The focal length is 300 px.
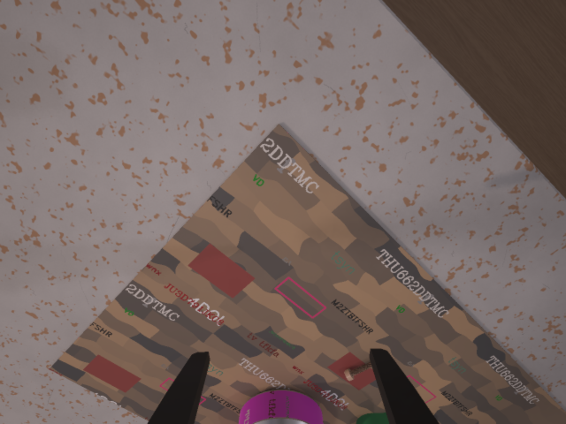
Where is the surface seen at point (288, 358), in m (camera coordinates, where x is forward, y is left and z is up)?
(0.276, -0.005, -0.137)

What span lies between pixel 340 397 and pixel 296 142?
260 millimetres

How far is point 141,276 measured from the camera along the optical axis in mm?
239

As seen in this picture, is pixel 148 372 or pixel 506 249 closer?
pixel 506 249

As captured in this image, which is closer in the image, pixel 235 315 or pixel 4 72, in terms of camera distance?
pixel 4 72

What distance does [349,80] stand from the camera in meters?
0.183

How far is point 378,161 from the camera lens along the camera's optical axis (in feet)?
0.668

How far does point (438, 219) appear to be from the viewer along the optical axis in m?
0.221

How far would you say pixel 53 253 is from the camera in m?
0.232

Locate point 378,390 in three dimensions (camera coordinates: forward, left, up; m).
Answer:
(0.294, -0.095, -0.178)

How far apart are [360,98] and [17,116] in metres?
0.221

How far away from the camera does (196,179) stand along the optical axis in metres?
0.209

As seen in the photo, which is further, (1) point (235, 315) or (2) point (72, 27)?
(1) point (235, 315)

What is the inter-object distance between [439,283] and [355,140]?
0.467 ft

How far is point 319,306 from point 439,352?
4.97 inches

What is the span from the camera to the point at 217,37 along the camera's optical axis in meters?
0.174

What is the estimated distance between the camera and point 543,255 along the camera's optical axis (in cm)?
23.4
